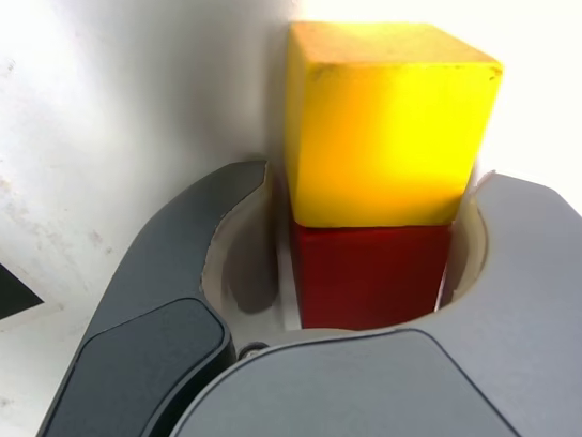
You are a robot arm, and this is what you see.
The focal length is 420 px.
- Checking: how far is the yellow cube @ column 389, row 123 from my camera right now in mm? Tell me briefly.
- Looks like 87 mm.
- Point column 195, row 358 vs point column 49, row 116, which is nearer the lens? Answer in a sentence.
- Point column 195, row 358 is closer.
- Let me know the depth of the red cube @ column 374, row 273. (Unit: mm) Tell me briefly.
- 109 mm from the camera.
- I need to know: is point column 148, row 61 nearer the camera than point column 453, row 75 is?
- Nope
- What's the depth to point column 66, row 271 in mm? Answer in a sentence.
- Point column 66, row 271 sits about 156 mm away.
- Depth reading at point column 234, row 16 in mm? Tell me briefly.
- 109 mm from the camera.
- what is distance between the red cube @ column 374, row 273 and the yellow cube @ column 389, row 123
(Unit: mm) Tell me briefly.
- Roughly 40 mm in a straight line.
